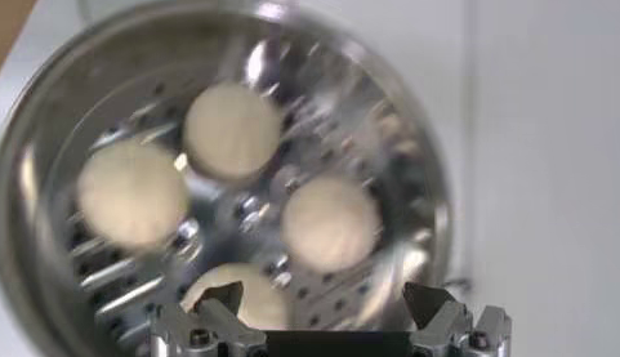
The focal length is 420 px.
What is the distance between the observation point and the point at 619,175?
0.382 m

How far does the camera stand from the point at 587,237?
15.65 inches

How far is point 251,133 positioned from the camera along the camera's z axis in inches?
12.83

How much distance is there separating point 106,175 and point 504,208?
0.447 meters

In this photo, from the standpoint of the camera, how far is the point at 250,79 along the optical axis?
38.7cm

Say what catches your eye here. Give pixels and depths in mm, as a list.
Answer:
- steamer [40,146]: 279 mm
- baozi [330,222]: 310 mm

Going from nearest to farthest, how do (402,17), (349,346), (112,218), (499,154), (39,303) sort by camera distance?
1. (349,346)
2. (39,303)
3. (112,218)
4. (499,154)
5. (402,17)

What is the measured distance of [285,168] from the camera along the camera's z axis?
0.360 m

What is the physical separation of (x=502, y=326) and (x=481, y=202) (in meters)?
0.428

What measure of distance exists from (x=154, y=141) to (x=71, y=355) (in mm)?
172

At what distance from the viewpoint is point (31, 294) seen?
0.775 ft

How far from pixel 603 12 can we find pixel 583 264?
0.876 feet

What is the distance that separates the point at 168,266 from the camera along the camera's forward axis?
30.9 cm

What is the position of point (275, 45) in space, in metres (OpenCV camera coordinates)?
(-0.029, -0.112, 0.359)

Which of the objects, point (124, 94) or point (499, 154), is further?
point (499, 154)

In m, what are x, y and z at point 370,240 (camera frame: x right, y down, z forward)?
(0.046, 0.047, 0.321)

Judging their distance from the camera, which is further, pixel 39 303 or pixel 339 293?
pixel 339 293

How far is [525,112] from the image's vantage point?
0.528 metres
